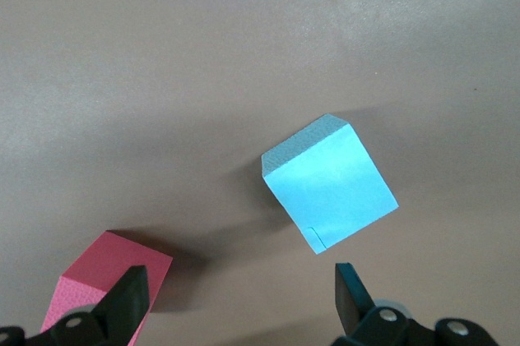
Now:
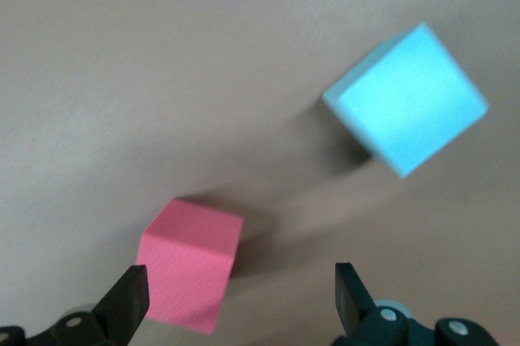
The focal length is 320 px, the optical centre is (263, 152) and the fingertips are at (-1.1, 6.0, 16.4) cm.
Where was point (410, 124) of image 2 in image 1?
[327, 211]
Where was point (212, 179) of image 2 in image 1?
[146, 217]
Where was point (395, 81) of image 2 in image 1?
[318, 171]
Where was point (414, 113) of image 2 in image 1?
[332, 203]
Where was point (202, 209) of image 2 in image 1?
[133, 246]
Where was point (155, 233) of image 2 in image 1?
[74, 275]
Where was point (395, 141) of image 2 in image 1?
[311, 225]
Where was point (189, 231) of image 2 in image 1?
[114, 272]
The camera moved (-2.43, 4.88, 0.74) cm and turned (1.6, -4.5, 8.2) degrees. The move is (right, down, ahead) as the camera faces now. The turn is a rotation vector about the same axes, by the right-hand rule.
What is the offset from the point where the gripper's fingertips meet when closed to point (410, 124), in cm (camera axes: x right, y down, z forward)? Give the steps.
Match in image 1: (327, 211)
Lens distortion: small
Corrected for the turn = (327, 211) rotated by (-1.6, 4.5, -8.2) degrees = (363, 210)
Shift in y = 210 - 124 = 86 px
Pixels from centre = 210 - 152 = 58 px
Depth = (focal length * move down - pixels from centre * move ahead) / shift = (320 * 4.88 - 58 * 0.74) / 86 = (1561.6 - 42.92) / 86 = 1518.68 / 86 = 17.7 cm
Right of the camera = (x - centre x) * depth / focal length = (410 - 263) * 17.7 / 320 = 8.1 cm
Down from the camera = (y - centre y) * depth / focal length = (124 - 152) * 17.7 / 320 = -1.5 cm
From the fingertips = (right, down, depth) - fingertips = (8.1, -1.5, 17.7) - (-1.1, 6.0, 16.4) = (9.2, -7.5, 1.3) cm
If I closed now, would that point be between the fingertips? no
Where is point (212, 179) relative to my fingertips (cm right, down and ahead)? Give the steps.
Match in image 1: (146, 217)
Lens distortion: small
Corrected for the turn = (146, 217) rotated by (-1.6, 4.5, -8.2) degrees = (184, 239)
Shift in y = 239 - 179 = 60 px
Pixels from centre = 239 - 152 = 87 px
Depth = (focal length * move down - pixels from centre * move ahead) / shift = (320 * 4.88 - 87 * 0.74) / 60 = (1561.6 - 64.38) / 60 = 1497.22 / 60 = 25.0 cm
Right of the camera = (x - centre x) * depth / focal length = (212 - 263) * 25.0 / 320 = -4.0 cm
Down from the camera = (y - centre y) * depth / focal length = (179 - 152) * 25.0 / 320 = 2.1 cm
From the fingertips = (right, down, depth) - fingertips = (-4.0, 2.1, 25.0) - (-1.1, 6.0, 16.4) = (-2.9, -3.9, 8.6) cm
If I closed now, would that point be between the fingertips? no
